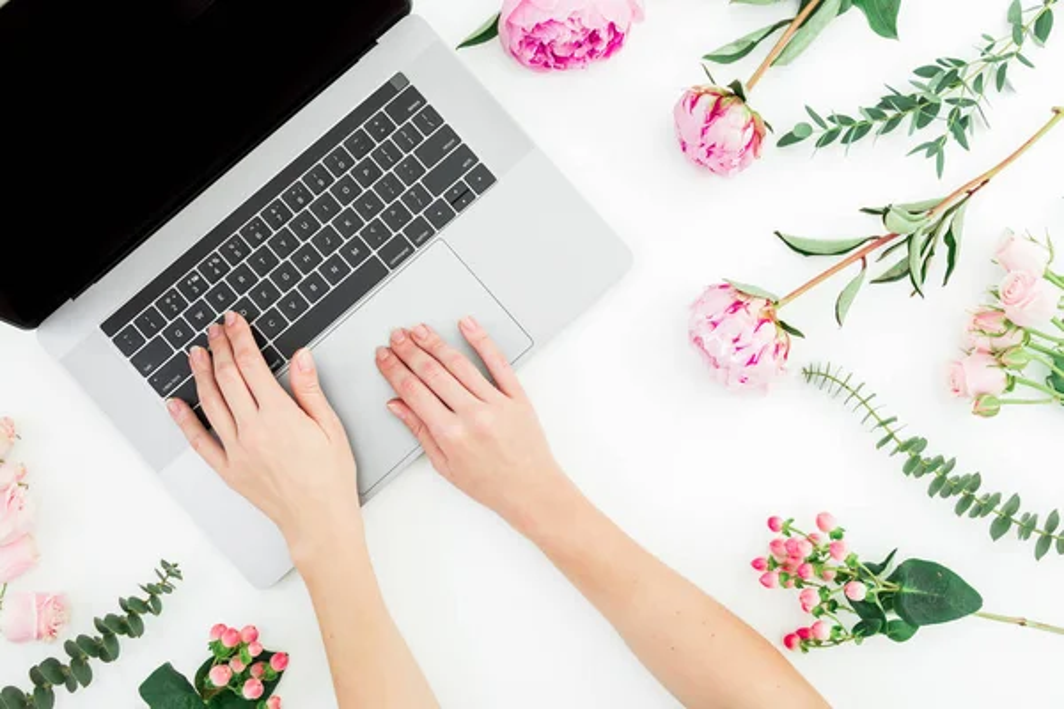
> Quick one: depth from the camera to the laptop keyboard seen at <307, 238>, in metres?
~0.906 metres
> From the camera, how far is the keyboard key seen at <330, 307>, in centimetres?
~90.9 centimetres
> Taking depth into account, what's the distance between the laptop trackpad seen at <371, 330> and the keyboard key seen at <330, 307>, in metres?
~0.033 metres
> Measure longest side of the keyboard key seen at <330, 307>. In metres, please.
~0.096 metres
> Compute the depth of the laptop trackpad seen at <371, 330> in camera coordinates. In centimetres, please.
~91.7 centimetres
